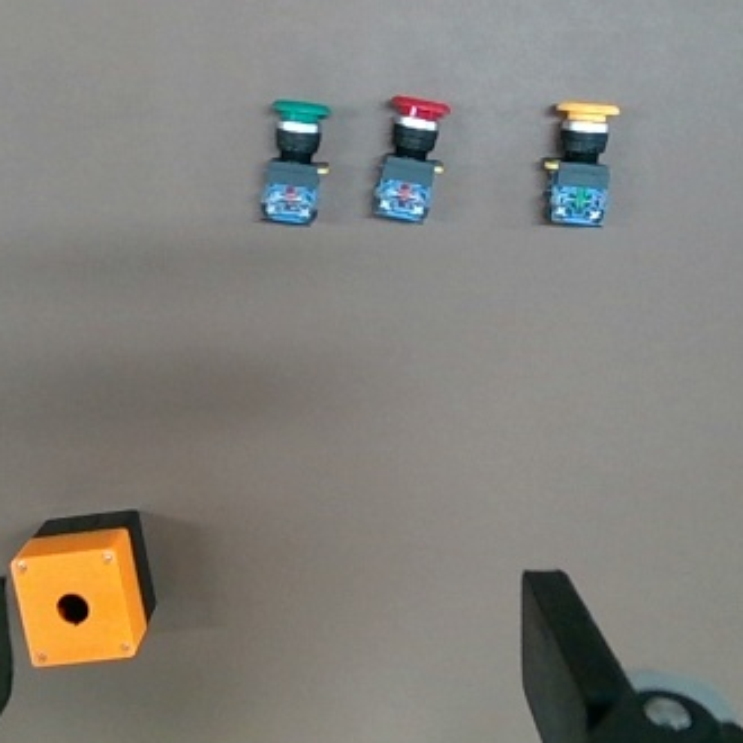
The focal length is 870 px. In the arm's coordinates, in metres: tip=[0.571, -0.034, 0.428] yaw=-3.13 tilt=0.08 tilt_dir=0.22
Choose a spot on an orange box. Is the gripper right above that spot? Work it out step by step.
Orange box: at (79, 573)
Where the gripper would land: (349, 274)
Offset right in the picture ≈ -0.175 m
Offset up in the picture ≈ -0.186 m
Picture right, in the arm's axes = (cos(yaw), sin(yaw)) = (cos(-3.13), sin(-3.13)) = (-1.000, -0.012)
Picture up, in the arm's axes = (-sin(yaw), cos(yaw)) = (0.012, -1.000)
Move = offset right * picture right + offset up * picture up = -0.175 * (-1.000, -0.012) + (-0.186) * (0.012, -1.000) = (0.173, 0.188) m
Target = tip + move = (0.571, -0.034) + (0.173, 0.188) = (0.744, 0.154) m
Distance to move = sqrt(0.173^2 + 0.188^2) = 0.255 m
Lined up (within 0.02 m)? 0.255 >= 0.02, so no
